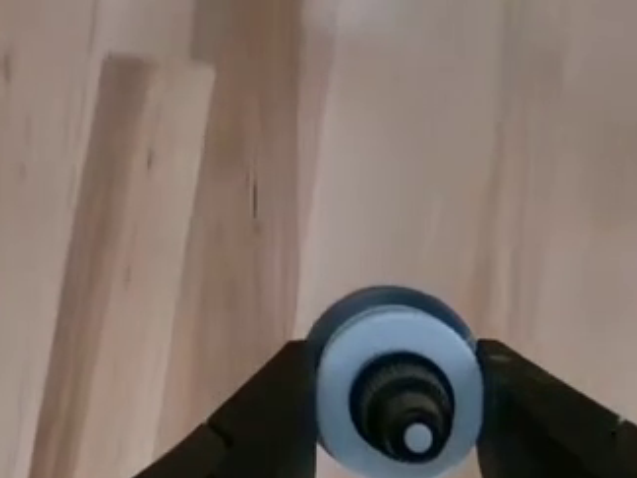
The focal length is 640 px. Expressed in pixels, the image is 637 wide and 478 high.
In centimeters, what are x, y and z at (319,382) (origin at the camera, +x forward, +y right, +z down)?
(9.6, 0.0, 2.2)

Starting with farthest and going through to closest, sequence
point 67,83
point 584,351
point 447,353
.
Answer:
point 67,83
point 584,351
point 447,353

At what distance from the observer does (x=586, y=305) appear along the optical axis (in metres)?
0.230

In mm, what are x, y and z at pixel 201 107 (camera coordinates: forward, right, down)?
(246, -44, -50)

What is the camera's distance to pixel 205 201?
241 mm

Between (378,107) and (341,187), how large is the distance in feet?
0.113

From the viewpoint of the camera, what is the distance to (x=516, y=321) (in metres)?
0.231

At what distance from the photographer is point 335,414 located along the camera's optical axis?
9.6 cm

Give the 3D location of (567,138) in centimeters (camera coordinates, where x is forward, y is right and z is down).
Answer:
(23.9, 9.4, -3.8)

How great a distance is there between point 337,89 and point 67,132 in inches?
4.11

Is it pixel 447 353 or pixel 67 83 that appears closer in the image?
pixel 447 353

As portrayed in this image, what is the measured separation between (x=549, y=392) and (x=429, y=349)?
0.064 ft

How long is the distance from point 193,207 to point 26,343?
79 millimetres

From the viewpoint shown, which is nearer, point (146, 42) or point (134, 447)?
point (134, 447)

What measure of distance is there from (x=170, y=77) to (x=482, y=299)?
146mm

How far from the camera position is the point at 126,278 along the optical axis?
0.781 ft

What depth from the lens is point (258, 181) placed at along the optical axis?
24.1 cm

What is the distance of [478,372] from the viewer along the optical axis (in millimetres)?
93

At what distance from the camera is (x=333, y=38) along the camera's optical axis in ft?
0.814

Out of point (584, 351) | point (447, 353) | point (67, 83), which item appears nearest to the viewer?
point (447, 353)

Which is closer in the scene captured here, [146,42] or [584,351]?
[584,351]

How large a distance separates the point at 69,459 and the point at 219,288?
0.082 metres

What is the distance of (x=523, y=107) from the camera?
0.242 meters
